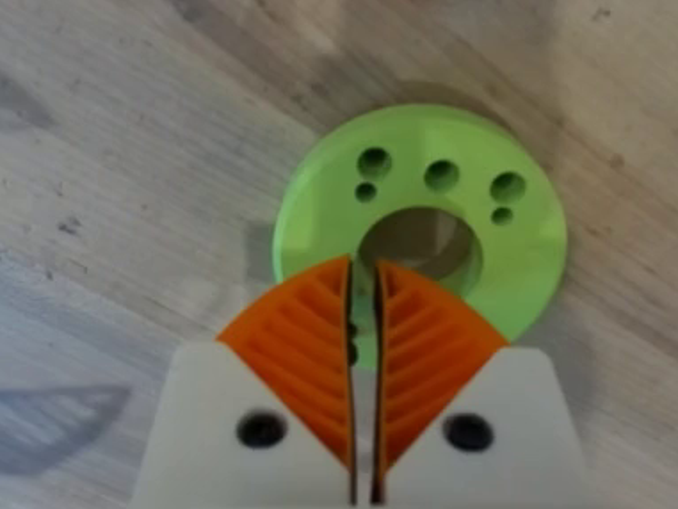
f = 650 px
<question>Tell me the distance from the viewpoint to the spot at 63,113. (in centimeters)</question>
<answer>20.1 centimeters</answer>
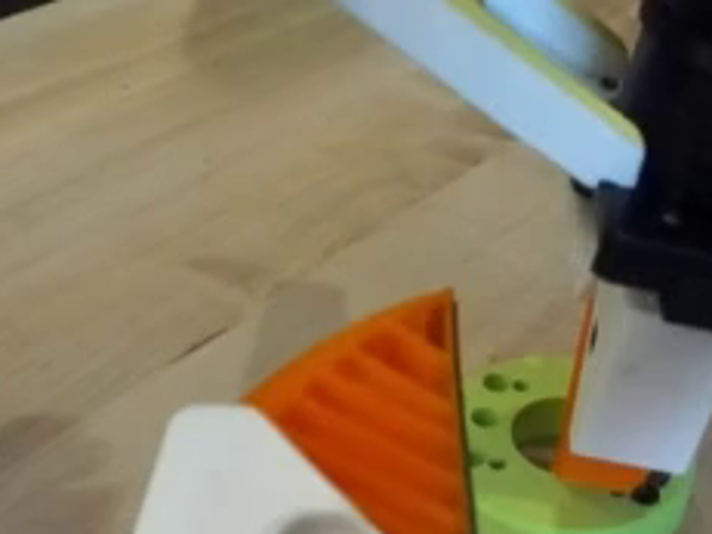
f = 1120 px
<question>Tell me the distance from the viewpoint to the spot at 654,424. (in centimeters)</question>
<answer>29.4 centimeters</answer>
